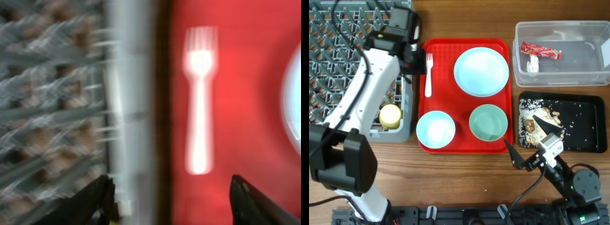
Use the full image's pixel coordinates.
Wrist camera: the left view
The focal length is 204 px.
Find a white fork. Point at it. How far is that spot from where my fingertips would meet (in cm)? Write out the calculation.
Where the fingertips would meet: at (170, 184), depth ≈ 9.5 cm
White fork: at (200, 99), depth ≈ 21.7 cm
Forward = object depth - fingertip depth = 21.7 - 9.5 = 12.2 cm
Right of the fingertips ≈ 3.1 cm
Down from the fingertips ≈ -4.8 cm
Distance = sqrt(forward^2 + right^2 + down^2) = sqrt(12.2^2 + 3.1^2 + (-4.8)^2) = 13.5 cm
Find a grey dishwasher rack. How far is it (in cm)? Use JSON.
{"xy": [39, 107], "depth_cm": 21.1}
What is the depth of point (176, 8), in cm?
20.8
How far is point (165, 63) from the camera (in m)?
0.220
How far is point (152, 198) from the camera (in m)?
0.226
